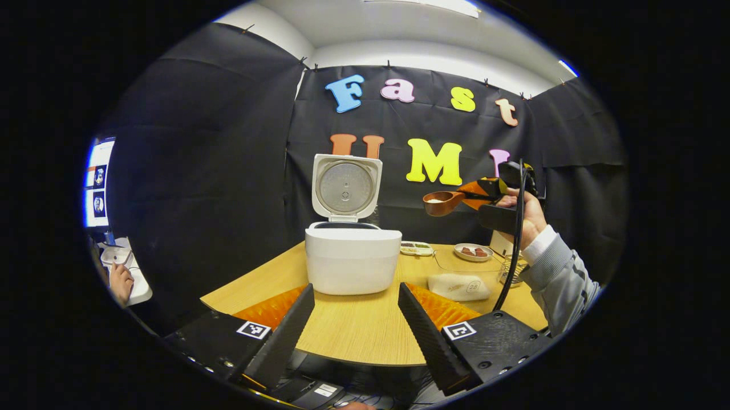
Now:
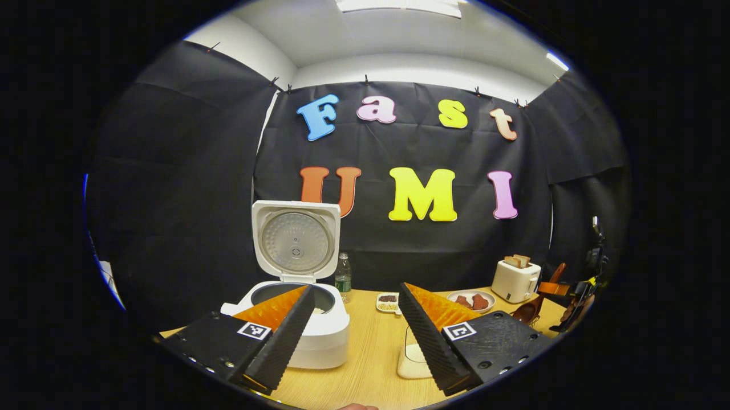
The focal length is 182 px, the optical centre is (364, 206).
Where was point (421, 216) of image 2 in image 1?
[432, 179]
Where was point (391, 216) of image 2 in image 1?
[408, 177]
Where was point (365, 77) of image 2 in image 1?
[387, 62]
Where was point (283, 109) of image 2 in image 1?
[311, 85]
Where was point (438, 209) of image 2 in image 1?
[446, 175]
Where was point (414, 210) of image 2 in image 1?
[427, 174]
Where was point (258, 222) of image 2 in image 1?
[317, 170]
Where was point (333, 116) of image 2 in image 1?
[359, 93]
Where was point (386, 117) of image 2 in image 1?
[406, 97]
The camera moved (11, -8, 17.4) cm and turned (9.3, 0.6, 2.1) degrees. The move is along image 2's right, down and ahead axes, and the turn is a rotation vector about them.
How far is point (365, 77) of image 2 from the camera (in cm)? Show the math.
Match in image 1: (387, 62)
Lens distortion: too large to triangulate
Depth ≈ 94.2 cm
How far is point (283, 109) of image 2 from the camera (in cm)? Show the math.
Match in image 1: (311, 85)
Lens distortion: too large to triangulate
Depth ≈ 93.7 cm
